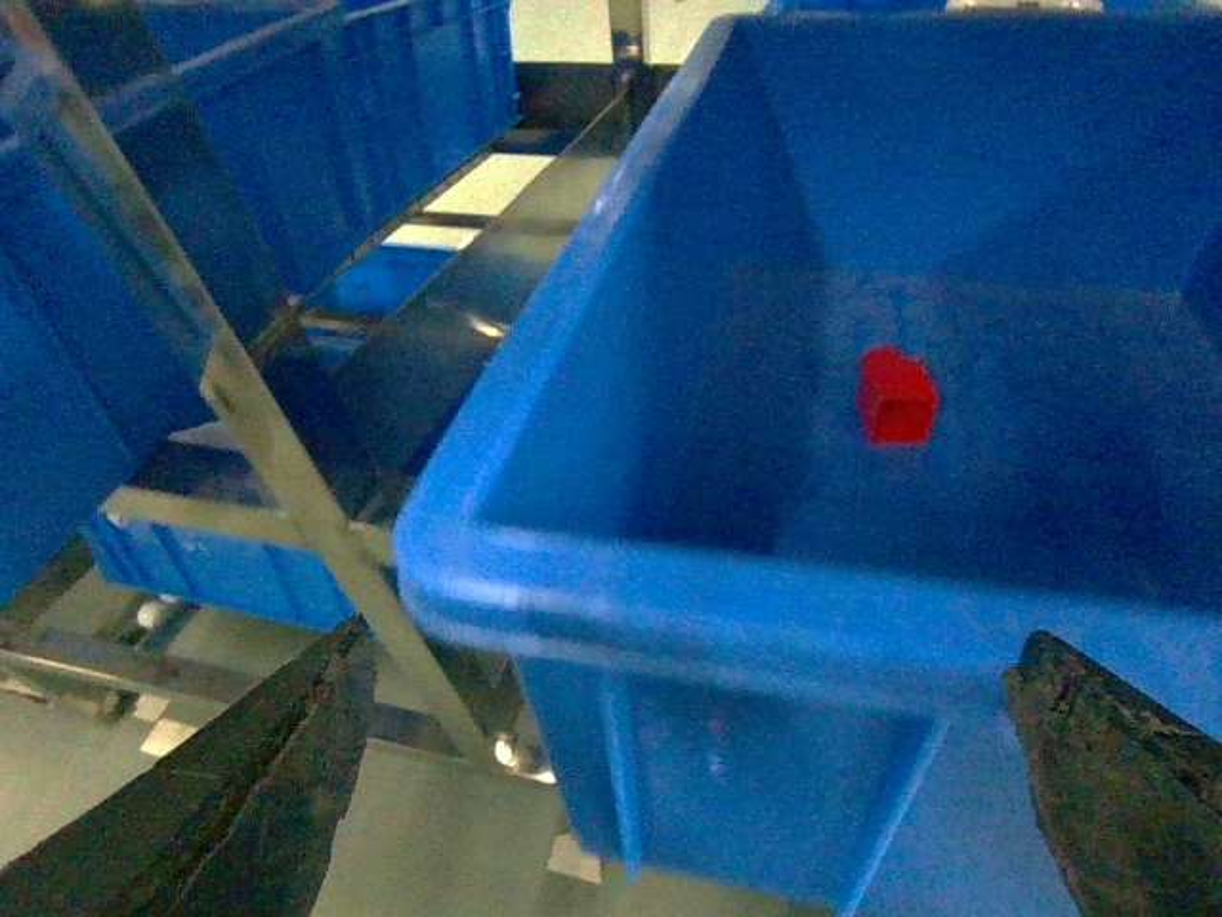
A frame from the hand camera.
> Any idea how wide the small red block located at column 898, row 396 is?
4.2 centimeters
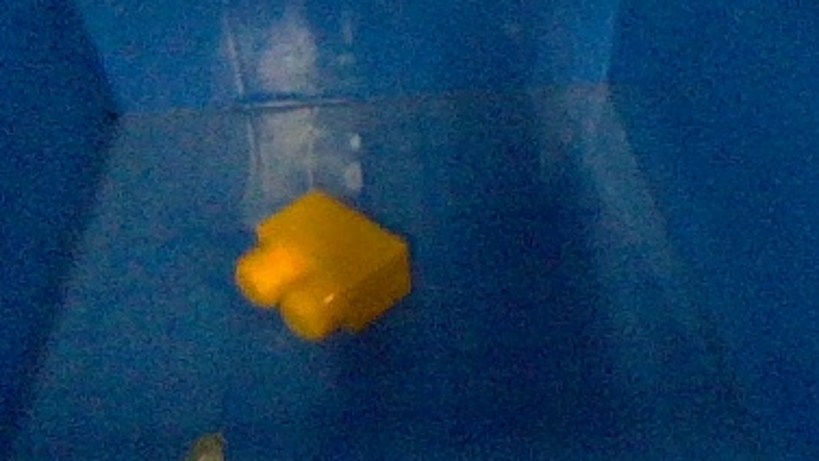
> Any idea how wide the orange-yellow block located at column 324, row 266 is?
7.0 centimeters
